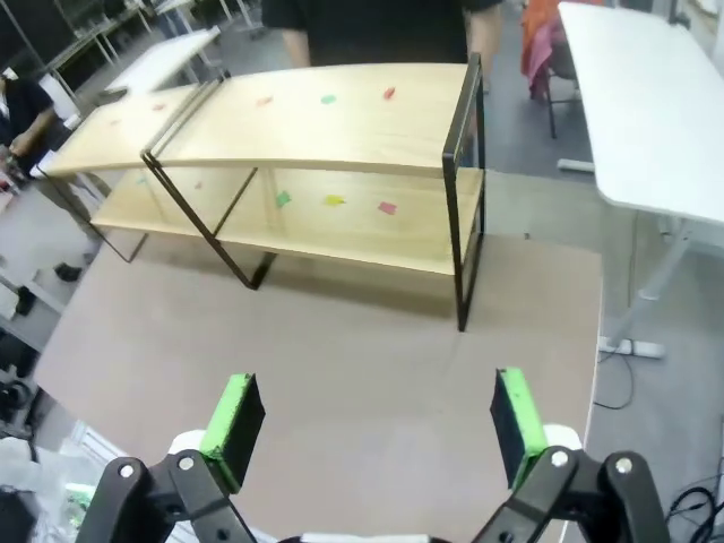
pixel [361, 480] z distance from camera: 0.54 m
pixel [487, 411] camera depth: 0.56 m
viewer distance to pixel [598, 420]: 1.22 m
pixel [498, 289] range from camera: 0.66 m
